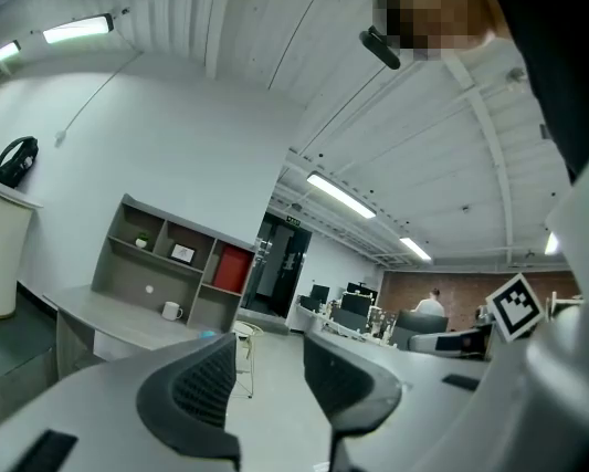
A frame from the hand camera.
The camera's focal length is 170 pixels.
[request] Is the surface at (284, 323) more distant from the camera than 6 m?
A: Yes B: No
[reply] B
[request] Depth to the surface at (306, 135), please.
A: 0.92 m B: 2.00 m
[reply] B
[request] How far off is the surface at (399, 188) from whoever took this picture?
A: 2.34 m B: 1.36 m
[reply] A
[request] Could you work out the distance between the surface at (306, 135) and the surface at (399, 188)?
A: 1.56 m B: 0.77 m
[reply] A
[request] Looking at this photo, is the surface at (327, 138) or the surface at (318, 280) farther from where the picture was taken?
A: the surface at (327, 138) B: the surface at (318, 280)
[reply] B
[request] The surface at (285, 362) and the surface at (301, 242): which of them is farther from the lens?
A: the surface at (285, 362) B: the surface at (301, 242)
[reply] B
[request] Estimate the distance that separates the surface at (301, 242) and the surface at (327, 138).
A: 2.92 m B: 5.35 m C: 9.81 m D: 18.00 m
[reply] A
